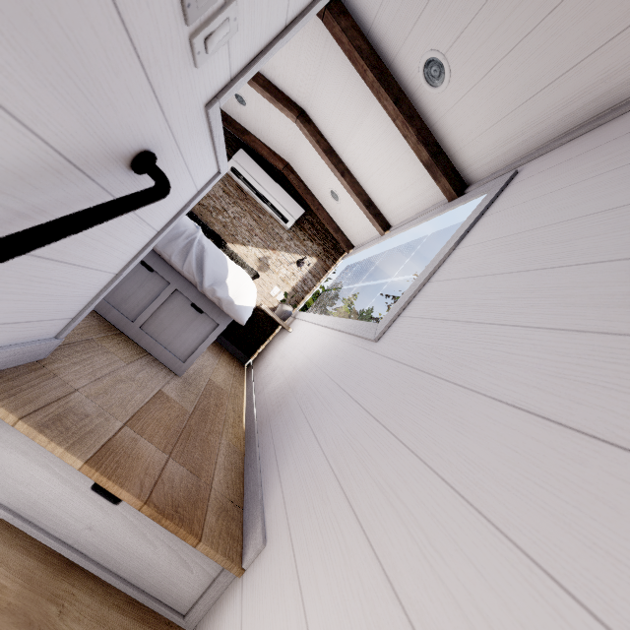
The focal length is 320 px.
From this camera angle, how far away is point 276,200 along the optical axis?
13.7ft

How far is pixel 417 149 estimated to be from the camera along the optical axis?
6.82ft

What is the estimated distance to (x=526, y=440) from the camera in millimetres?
611

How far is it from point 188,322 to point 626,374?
6.73 ft

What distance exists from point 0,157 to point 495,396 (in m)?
1.05

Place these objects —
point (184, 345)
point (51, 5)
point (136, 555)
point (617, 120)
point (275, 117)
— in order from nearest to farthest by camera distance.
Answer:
point (51, 5), point (136, 555), point (617, 120), point (184, 345), point (275, 117)

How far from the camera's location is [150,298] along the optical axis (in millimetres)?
2016

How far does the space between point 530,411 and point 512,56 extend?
1627 mm

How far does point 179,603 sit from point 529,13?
2.52m

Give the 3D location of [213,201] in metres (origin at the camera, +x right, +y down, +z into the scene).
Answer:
(-1.35, -1.51, 4.18)

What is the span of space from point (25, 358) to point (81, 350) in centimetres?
39

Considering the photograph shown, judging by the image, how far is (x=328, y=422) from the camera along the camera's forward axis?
4.27ft

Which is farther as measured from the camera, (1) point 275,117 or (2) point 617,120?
(1) point 275,117

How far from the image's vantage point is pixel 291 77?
271cm

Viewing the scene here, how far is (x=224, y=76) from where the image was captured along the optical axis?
0.81 metres

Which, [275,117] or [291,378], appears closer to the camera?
[291,378]

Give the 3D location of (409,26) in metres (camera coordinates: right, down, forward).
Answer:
(0.50, -1.54, 1.68)

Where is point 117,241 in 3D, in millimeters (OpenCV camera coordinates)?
(-628, -233, 1003)

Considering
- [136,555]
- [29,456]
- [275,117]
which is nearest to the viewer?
[29,456]

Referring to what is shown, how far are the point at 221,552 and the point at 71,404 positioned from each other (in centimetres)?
71

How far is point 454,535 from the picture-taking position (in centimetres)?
59

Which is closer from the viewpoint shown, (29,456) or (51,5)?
(51,5)

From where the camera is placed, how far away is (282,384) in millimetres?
2285
